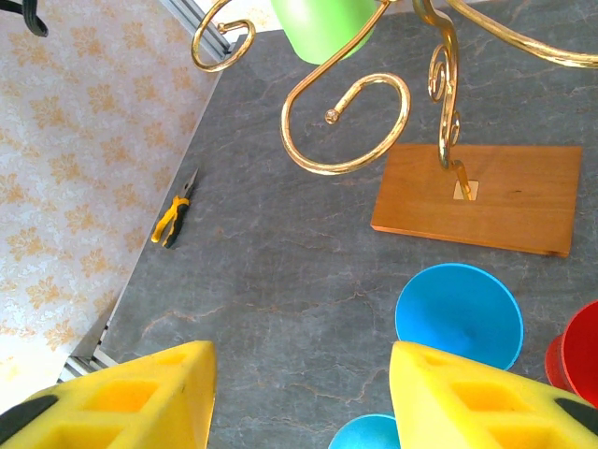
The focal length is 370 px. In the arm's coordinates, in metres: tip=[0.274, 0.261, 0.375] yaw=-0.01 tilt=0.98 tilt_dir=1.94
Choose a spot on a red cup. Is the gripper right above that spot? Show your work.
Red cup: at (572, 354)
Spot straight below the gripper: (470, 380)
Offset right in the image ~ 0.079 m
Offset up in the image ~ 0.013 m
Image right, in the arm's axes = (cos(yaw), sin(yaw)) = (cos(-0.01), sin(-0.01)) = (1.000, -0.010)
Image up, in the arm's axes = (-sin(yaw), cos(yaw)) = (0.010, 1.000)
Move = offset right * image right + offset up * image up = 0.079 * (1.000, -0.010) + 0.013 * (0.010, 1.000) = (0.079, 0.012) m
New position = tip + move = (0.274, 0.261) + (0.079, 0.012) = (0.353, 0.273) m
Distance to move = sqrt(0.079**2 + 0.012**2) = 0.080 m
Lined up (within 0.02 m)? 0.080 >= 0.02, so no
